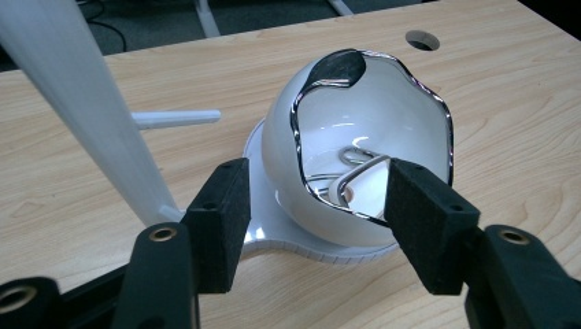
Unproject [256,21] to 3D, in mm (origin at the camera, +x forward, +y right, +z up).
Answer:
(1503, -172, 728)

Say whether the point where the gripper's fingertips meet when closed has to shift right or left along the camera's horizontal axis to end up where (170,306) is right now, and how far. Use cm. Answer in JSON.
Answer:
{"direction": "left", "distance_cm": 2.9}

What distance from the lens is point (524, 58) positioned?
1.362ft

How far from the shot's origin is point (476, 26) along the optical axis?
0.450m

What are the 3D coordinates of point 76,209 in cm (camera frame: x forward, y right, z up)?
(23.5, -17.1, -3.5)

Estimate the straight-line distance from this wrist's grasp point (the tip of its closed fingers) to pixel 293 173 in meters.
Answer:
0.050

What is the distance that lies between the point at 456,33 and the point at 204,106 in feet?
1.242

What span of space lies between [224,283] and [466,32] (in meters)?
0.510

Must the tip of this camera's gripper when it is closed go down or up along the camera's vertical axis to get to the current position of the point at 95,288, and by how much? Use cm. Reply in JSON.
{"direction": "down", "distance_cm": 1.8}

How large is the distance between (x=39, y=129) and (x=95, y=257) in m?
0.147

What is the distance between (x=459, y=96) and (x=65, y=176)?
1.369 feet

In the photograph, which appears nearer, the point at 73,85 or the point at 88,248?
the point at 73,85

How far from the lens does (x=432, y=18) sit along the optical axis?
450 millimetres

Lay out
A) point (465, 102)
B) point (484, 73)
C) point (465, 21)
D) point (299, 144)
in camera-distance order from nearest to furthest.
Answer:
point (299, 144), point (465, 102), point (484, 73), point (465, 21)

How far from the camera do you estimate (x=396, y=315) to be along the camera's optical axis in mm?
213

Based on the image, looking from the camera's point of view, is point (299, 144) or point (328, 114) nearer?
point (299, 144)

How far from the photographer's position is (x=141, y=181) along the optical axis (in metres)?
0.130

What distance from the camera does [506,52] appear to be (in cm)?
41.8

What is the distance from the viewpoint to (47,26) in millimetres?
75

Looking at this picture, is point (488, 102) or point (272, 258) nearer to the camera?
point (272, 258)

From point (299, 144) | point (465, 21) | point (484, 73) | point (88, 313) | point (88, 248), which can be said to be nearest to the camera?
point (88, 313)

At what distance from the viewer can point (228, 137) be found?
0.288m

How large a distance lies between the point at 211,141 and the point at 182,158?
0.031 metres

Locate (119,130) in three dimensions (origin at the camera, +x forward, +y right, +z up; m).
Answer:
(0.106, -0.061, 0.012)

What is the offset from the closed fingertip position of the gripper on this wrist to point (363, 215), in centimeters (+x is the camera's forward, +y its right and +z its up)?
(4.3, 2.9, -1.9)

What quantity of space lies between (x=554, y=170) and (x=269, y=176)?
30.5cm

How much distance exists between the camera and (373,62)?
212mm
